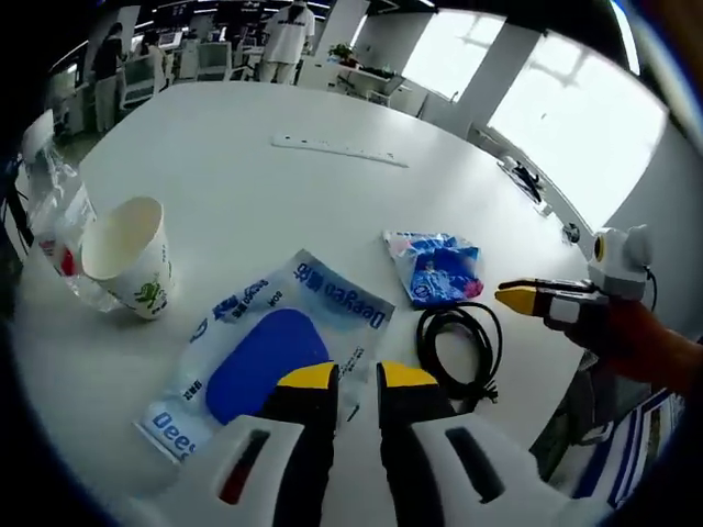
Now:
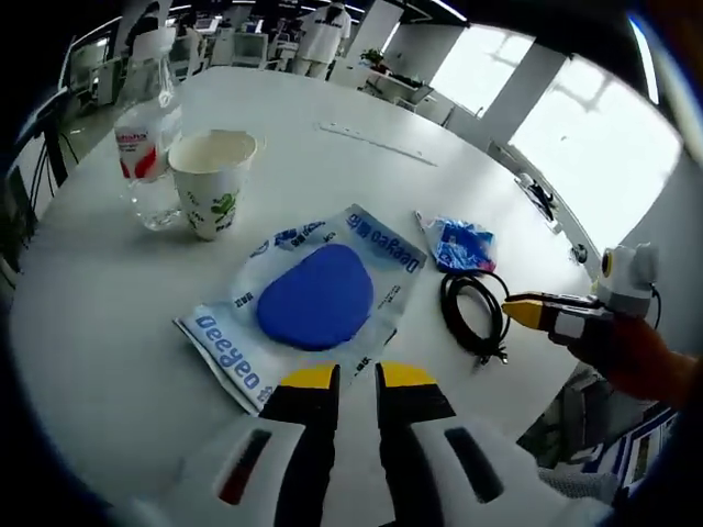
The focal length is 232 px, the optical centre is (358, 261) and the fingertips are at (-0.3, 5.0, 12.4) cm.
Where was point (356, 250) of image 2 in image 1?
[306, 312]
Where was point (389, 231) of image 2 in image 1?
[345, 282]
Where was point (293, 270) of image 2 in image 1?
[239, 347]
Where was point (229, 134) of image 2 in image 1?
[139, 204]
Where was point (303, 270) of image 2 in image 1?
[250, 345]
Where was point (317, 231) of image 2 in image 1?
[260, 294]
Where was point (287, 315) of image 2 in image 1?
[238, 399]
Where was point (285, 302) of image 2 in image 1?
[234, 385]
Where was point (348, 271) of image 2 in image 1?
[299, 338]
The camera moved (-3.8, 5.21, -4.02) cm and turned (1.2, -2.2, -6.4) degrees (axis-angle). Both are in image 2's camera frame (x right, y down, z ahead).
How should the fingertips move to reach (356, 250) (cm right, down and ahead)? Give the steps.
Match in image 1: (306, 312)
Lens distortion: small
Without the rotation = (306, 312) rotated by (-1.2, 2.2, 6.4) degrees = (309, 311)
Shift in y = 311 - 250 = 61 px
Pixels from centre = 311 - 261 = 50 px
Depth = (focal length * move down - pixels from centre * move ahead) / shift = (232 * 5.21 - 50 * (-4.02)) / 61 = (1208.72 - (-201)) / 61 = 1409.72 / 61 = 23.1 cm
Right of the camera = (x - centre x) * depth / focal length = (356 - 358) * 23.1 / 232 = -0.2 cm
Down from the camera = (y - centre y) * depth / focal length = (250 - 261) * 23.1 / 232 = -1.1 cm
Offset = (right, down, depth) - fingertips = (-0.2, -1.1, 23.1) - (-0.3, 5.0, 12.4) = (0.1, -6.1, 10.7) cm
Between the fingers? no
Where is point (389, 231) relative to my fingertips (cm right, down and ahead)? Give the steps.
Match in image 1: (345, 282)
Lens distortion: small
Without the rotation = (345, 282) rotated by (-1.2, 2.2, 6.4) degrees = (351, 286)
Shift in y = 286 - 231 = 55 px
Pixels from centre = 286 - 261 = 25 px
Depth = (focal length * move down - pixels from centre * move ahead) / shift = (232 * 5.21 - 25 * (-4.02)) / 55 = (1208.72 - (-100.5)) / 55 = 1309.22 / 55 = 23.8 cm
Right of the camera = (x - centre x) * depth / focal length = (389 - 358) * 23.8 / 232 = 3.2 cm
Down from the camera = (y - centre y) * depth / focal length = (231 - 261) * 23.8 / 232 = -3.1 cm
Offset = (right, down, depth) - fingertips = (3.2, -3.1, 23.8) - (-0.3, 5.0, 12.4) = (3.5, -8.1, 11.4) cm
Between the fingers? no
